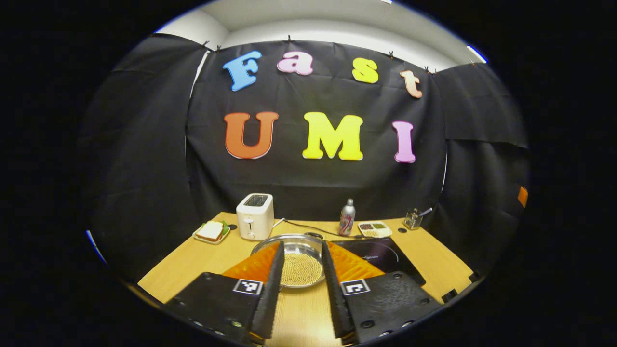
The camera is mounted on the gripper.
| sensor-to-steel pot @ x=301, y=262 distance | 16.3 in |
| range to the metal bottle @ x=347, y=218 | 22.8 in |
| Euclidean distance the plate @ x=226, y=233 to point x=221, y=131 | 24.2 in |
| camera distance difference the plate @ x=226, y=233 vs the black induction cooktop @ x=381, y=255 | 4.7 in |
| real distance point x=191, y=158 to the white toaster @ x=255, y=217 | 23.8 in |
